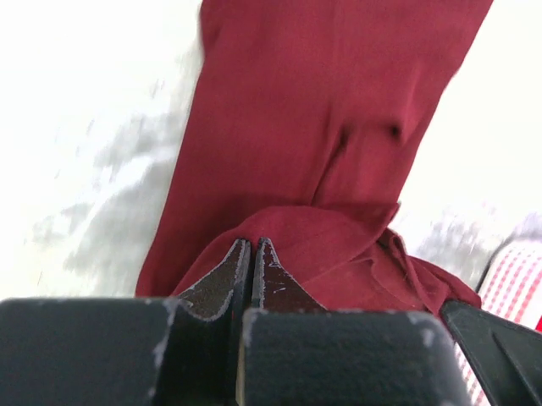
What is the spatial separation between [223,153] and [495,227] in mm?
435

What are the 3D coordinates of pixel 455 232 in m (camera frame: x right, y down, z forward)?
(0.238, 0.035, 0.422)

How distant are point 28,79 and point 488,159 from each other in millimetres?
462

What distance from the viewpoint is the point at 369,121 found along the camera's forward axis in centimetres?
28.1

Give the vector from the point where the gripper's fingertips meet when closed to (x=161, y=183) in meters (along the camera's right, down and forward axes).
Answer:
(-0.067, -0.032, 0.074)

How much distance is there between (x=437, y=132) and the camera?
0.34m

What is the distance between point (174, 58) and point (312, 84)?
0.336ft

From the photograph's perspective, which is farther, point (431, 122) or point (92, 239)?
point (431, 122)

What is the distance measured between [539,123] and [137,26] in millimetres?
508

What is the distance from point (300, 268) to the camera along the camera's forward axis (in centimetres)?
24.4

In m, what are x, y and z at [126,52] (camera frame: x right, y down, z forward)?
(-0.083, -0.089, 0.190)

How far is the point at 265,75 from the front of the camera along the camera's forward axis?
0.23m

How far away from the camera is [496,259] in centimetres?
48.6

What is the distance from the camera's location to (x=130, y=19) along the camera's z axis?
18.6cm

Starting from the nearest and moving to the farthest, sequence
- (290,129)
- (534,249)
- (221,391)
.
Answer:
(221,391), (290,129), (534,249)

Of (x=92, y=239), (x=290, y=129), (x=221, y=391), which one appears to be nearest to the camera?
(x=221, y=391)

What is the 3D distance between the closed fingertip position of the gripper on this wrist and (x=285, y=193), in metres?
0.12

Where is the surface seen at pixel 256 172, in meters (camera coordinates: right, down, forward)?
(-0.010, -0.024, 0.250)

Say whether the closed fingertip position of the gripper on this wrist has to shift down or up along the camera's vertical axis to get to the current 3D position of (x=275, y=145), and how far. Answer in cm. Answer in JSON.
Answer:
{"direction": "up", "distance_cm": 6.2}

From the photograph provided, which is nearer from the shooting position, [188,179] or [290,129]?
[188,179]

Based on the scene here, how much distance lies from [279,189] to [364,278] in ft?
0.35

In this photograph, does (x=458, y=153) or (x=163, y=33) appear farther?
(x=458, y=153)

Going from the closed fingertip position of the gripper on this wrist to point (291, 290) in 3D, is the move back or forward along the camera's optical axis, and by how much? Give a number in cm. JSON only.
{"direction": "back", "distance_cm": 6.2}

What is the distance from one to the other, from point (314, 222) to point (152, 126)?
0.14m

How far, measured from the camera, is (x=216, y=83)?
0.22 metres

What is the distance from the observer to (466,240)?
441 millimetres

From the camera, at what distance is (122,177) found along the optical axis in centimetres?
21.0
